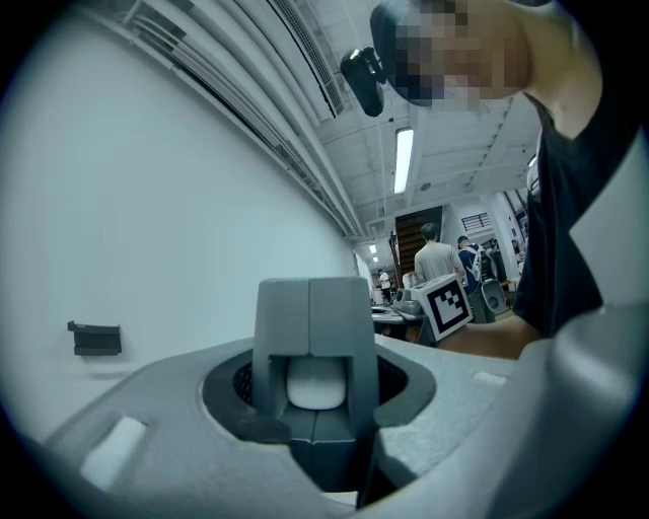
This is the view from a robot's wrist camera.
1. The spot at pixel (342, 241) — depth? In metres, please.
3.362 metres
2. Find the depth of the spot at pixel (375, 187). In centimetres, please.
246.4 centimetres
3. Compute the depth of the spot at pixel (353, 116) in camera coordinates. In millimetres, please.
1262 millimetres
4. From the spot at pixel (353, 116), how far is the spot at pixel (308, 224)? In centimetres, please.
136.2 centimetres
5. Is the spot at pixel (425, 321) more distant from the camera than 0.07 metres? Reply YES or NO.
YES
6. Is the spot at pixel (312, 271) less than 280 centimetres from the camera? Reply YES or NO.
YES
